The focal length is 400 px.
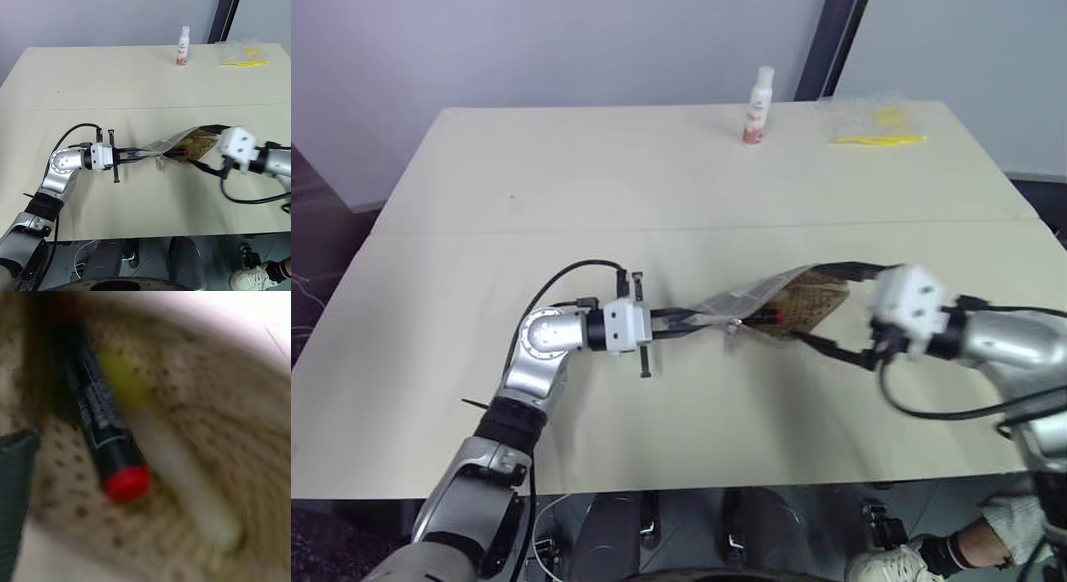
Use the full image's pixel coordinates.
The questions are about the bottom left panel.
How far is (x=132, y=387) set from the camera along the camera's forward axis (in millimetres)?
206

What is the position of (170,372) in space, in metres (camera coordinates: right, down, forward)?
(0.013, -0.034, 0.210)

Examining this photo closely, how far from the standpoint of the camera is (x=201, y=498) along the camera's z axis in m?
0.200

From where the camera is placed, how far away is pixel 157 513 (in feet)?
0.632

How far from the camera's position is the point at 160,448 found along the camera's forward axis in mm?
203

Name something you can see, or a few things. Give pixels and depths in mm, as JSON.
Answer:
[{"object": "highlighter", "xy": [166, 461], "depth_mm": 204}]

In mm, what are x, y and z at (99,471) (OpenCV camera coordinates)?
(-19, 15, 172)

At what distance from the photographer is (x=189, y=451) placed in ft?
0.679

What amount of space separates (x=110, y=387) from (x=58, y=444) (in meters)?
0.036

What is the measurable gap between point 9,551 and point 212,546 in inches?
5.05

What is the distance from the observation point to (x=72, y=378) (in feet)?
0.616

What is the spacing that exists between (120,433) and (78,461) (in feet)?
0.089

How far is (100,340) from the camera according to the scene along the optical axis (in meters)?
0.211

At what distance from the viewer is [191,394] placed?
0.688 ft
